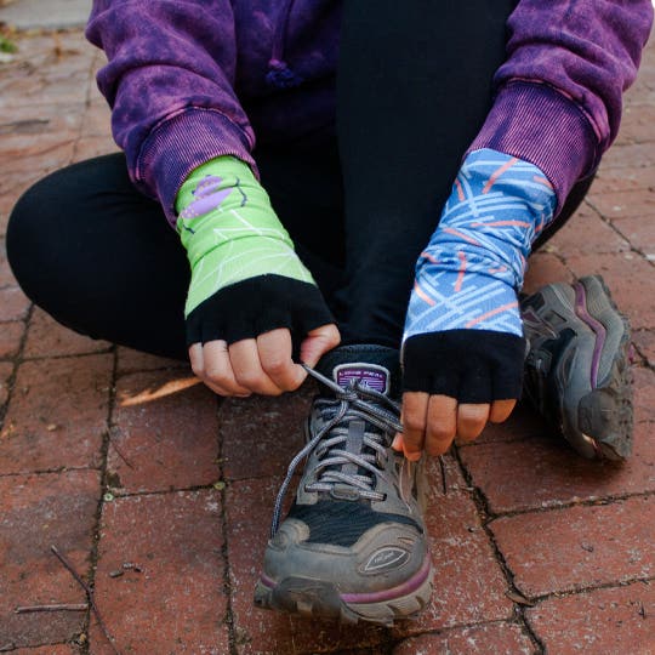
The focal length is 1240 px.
> Determine whether the shoe with purple trim near column 349, row 508 is wider than 4 centimeters.
Yes
> Could a parallel gripper set to 10 centimeters close around the green fingerless glove?
Yes
> The red brick near column 579, row 546 is how far from the camera?
~89.2 centimeters
